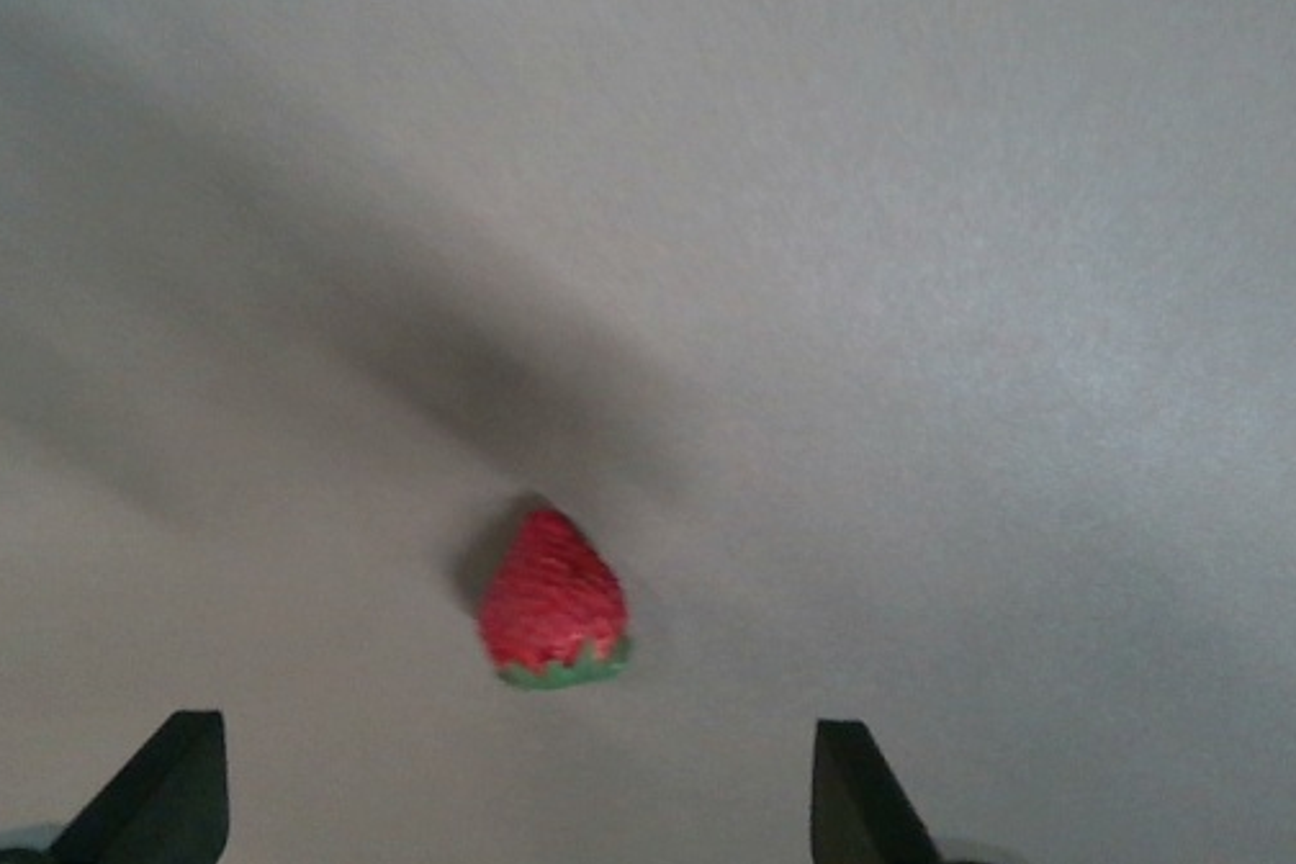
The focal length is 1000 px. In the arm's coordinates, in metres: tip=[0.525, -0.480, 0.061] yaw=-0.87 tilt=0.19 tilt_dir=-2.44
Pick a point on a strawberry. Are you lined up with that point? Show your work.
Strawberry: pixel (556, 608)
Going straight down, the gripper lands at: (531, 661)
Gap right in the picture ≈ 0.005 m
Gap up in the picture ≈ 0.010 m
Picture right, in the arm's axes = (cos(yaw), sin(yaw)) = (cos(-0.87), sin(-0.87)) = (0.645, -0.764)
Picture up, in the arm's axes = (-sin(yaw), cos(yaw)) = (0.764, 0.645)
Move = gap right × picture right + gap up × picture up = 0.005 × (0.645, -0.764) + 0.010 × (0.764, 0.645) = (0.011, 0.003) m
Goal = tip + move = (0.525, -0.480) + (0.011, 0.003) = (0.536, -0.477) m
Distance to move = √(0.011² + 0.003²) = 0.011 m
Lined up (within 0.02 m)? 0.011 < 0.02, so yes
